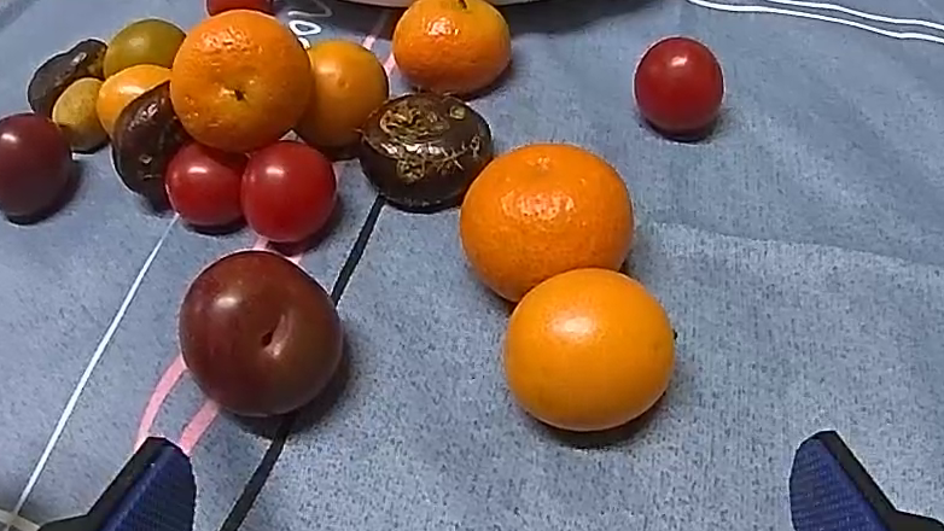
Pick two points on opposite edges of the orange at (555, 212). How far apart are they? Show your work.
Actual size ≈ 4.4 cm
Opposite edges: (462, 241), (626, 190)
Size in the image = √((626 − 462)² + (241 − 190)²) = 172 px
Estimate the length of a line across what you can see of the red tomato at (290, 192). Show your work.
Actual size ≈ 2.9 cm
Opposite edges: (242, 192), (336, 192)
Size in the image = 336 − 242 = 94 px
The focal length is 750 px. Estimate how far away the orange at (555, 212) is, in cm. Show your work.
Distance from the camera = focal length × actual size ÷ size in the image = 750 × 4.4 ÷ 172 = 19.2 cm
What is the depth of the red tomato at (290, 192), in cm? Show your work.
Distance from the camera = focal length × actual size ÷ size in the image = 750 × 2.9 ÷ 94 = 23.1 cm
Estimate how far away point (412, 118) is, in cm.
23.2
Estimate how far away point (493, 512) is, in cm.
16.2
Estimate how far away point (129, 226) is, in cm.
23.9
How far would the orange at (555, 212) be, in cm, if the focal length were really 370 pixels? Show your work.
Distance from the camera = focal length × actual size ÷ size in the image = 370 × 4.4 ÷ 172 = 9.5 cm
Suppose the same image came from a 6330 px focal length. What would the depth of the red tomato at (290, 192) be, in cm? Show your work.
Distance from the camera = focal length × actual size ÷ size in the image = 6330 × 2.9 ÷ 94 = 195.3 cm
